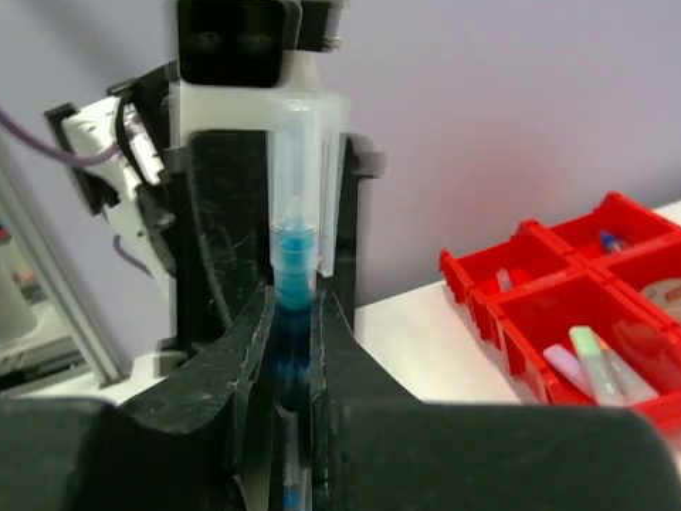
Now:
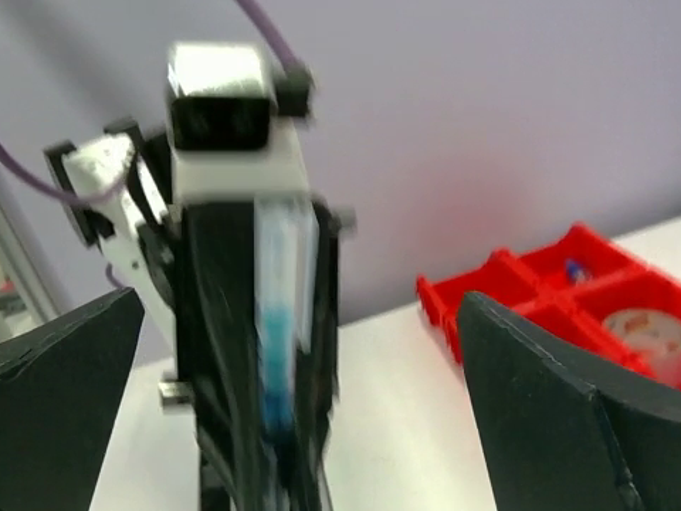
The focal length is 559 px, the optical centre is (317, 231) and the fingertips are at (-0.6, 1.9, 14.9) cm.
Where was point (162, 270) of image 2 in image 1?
[161, 233]
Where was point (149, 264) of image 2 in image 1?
[149, 229]
